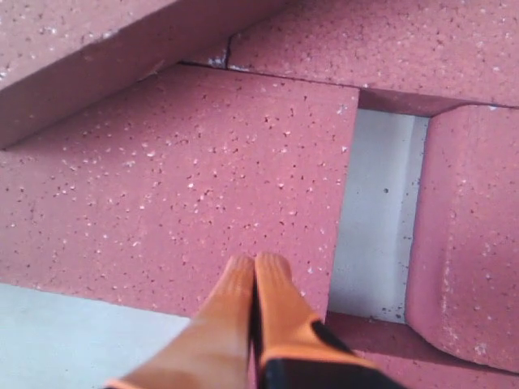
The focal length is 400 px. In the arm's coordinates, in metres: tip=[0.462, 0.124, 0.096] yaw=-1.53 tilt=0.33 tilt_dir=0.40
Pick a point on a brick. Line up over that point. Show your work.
Brick: pixel (462, 297)
Where the gripper would land: (271, 239)
Error right in the picture ≈ 0.086 m
Error up in the picture ≈ -0.023 m
Picture right, in the arm's axes = (cos(yaw), sin(yaw)) = (cos(-1.53), sin(-1.53)) = (0.041, -0.999)
Picture up, in the arm's axes = (-sin(yaw), cos(yaw)) = (0.999, 0.041)
Move = error right * picture right + error up * picture up = 0.086 * (0.041, -0.999) + (-0.023) * (0.999, 0.041) = (-0.019, -0.087) m
Target = tip + move = (0.462, 0.124) + (-0.019, -0.087) = (0.443, 0.037) m
Distance to move = sqrt((-0.019)^2 + (-0.087)^2) = 0.089 m
Lined up already (within 0.02 m)? 0.089 >= 0.02, so no
